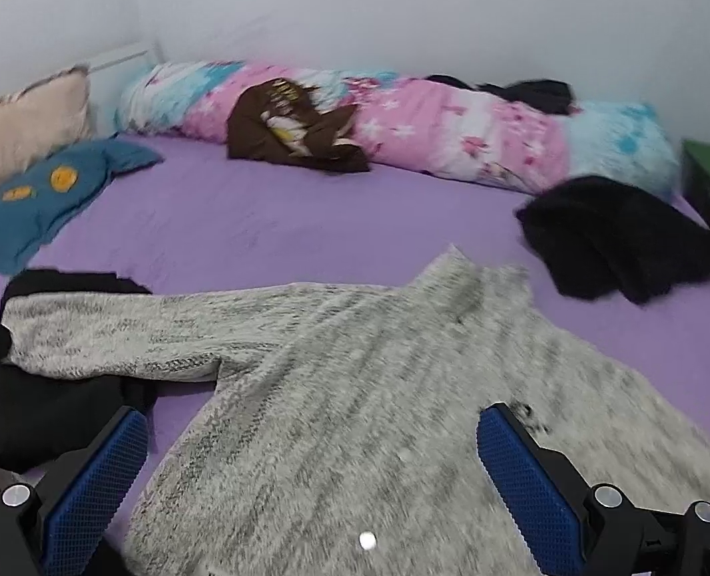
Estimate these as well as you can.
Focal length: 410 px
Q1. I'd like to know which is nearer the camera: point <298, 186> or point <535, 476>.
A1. Point <535, 476>.

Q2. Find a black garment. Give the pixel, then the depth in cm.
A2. <53, 417>, 40.1 cm

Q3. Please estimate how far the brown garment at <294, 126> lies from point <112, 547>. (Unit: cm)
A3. 106.0 cm.

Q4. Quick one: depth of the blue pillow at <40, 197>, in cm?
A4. 88.0 cm.

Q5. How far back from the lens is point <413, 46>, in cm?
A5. 123.8 cm.

